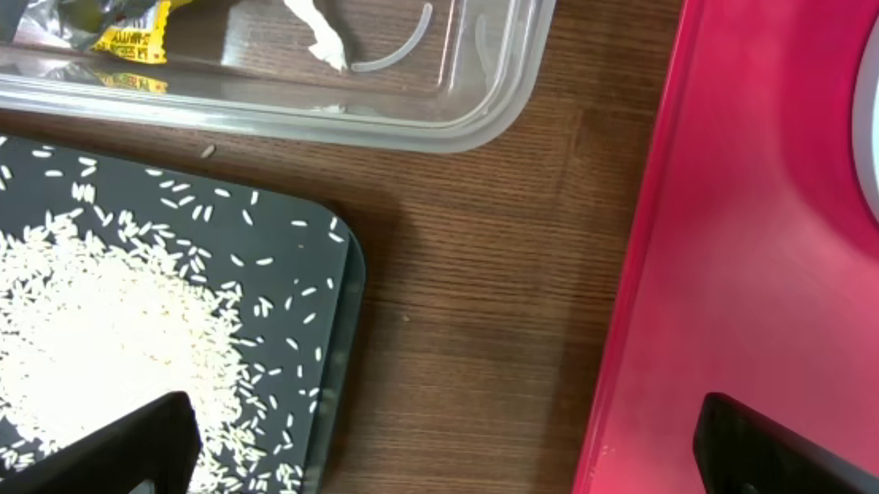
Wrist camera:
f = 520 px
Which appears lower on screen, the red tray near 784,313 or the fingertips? the fingertips
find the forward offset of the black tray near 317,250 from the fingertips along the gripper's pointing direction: 11.9 centimeters
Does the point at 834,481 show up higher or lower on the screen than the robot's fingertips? lower
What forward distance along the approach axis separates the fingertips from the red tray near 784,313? 13.1 centimeters
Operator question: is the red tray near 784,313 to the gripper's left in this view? no
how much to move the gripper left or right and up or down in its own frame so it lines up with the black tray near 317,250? 5.5 centimeters left, then 2.7 centimeters down
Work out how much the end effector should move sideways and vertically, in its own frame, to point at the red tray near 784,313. 15.8 centimeters right, then 6.7 centimeters down
